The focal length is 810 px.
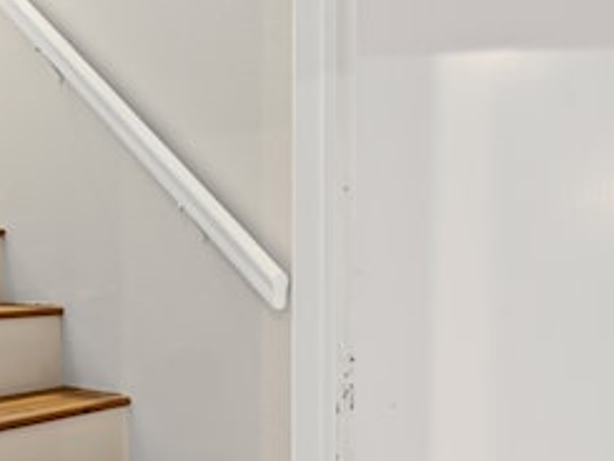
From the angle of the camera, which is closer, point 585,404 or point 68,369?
point 585,404

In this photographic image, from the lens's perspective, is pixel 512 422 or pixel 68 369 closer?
pixel 512 422

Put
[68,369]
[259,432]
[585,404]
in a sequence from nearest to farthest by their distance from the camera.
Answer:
[585,404] → [259,432] → [68,369]

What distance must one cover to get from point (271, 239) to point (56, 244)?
0.71 meters

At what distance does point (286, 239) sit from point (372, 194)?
425 millimetres

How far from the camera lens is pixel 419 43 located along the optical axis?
4.41ft

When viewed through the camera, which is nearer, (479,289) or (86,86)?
(479,289)

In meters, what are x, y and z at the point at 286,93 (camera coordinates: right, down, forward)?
(-0.04, -0.30, 1.80)

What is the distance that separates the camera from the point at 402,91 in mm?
1365

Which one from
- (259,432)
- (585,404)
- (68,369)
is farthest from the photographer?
(68,369)

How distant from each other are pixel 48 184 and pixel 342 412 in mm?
1182

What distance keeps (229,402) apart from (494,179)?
888 millimetres

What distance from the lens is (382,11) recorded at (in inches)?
54.3

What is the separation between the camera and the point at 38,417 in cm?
178

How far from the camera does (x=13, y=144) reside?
7.61 ft

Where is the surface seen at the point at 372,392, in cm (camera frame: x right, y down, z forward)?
(12, 28, 139)

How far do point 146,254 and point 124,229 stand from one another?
0.33ft

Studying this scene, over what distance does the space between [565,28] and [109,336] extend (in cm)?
137

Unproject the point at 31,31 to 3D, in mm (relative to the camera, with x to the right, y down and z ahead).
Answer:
(-703, -512, 2183)

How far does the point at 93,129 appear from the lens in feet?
6.99

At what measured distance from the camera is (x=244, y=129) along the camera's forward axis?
1.86 metres

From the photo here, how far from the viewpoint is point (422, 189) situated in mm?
1339

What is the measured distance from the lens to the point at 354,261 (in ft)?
4.66
